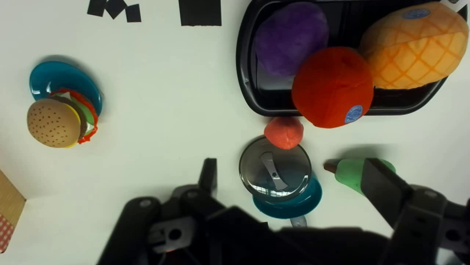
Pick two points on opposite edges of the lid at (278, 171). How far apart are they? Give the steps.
Actual size ≈ 11.0 cm
Endpoints: (239, 162), (309, 179)
Size in the image = √((309 - 239)² + (179 - 162)²) = 72 px
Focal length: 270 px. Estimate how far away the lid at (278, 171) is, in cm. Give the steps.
Depth = focal length · actual size / size in the image = 270 · 11.0 / 72 = 41.2 cm
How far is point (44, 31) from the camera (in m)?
0.34
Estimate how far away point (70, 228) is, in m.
0.56
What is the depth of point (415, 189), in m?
0.12
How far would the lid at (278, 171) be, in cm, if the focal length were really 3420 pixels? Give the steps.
Depth = focal length · actual size / size in the image = 3420 · 11.0 / 72 = 522.5 cm
